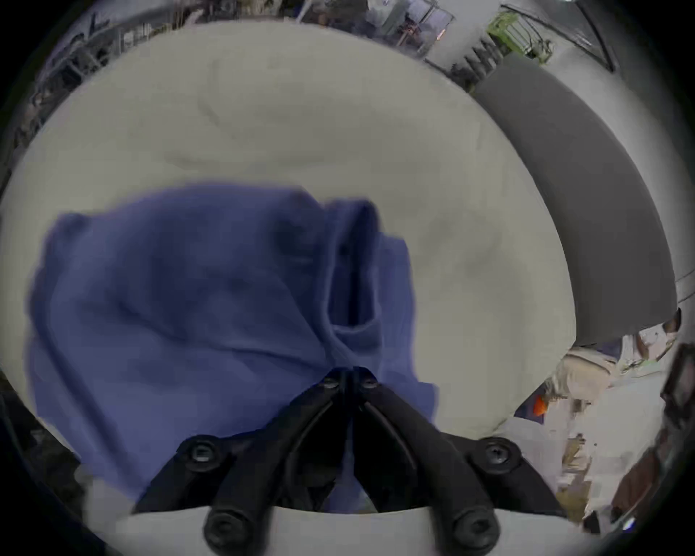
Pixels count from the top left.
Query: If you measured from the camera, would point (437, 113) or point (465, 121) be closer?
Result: Point (437, 113).
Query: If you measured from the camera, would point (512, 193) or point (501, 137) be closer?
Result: Point (512, 193).
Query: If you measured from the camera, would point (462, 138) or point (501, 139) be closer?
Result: Point (462, 138).
